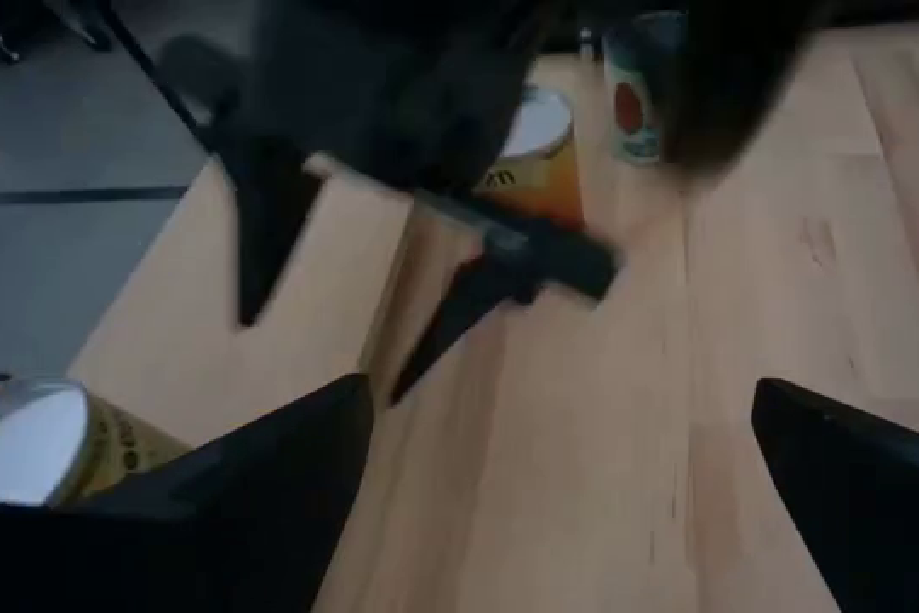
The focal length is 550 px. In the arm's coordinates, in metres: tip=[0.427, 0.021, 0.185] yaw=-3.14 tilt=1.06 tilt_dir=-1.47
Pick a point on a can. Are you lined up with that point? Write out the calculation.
Can: pixel (63, 445)
Where the gripper would land if it went straight down: below the image
Offset right in the image ≈ -0.174 m
Offset up in the image ≈ 0.027 m
Image right, in the arm's axes = (cos(yaw), sin(yaw)) = (cos(-3.14), sin(-3.14)) = (-1.000, -0.002)
Image up, in the arm's axes = (-sin(yaw), cos(yaw)) = (0.002, -1.000)
Move = offset right × image right + offset up × image up = -0.174 × (-1.000, -0.002) + 0.027 × (0.002, -1.000) = (0.174, -0.027) m
Goal = tip + move = (0.427, 0.021) + (0.174, -0.027) = (0.601, -0.006) m
Distance to move = √(0.174² + (-0.027)²) = 0.176 m
Lined up (within 0.02 m)? 0.176 ≥ 0.02, so no
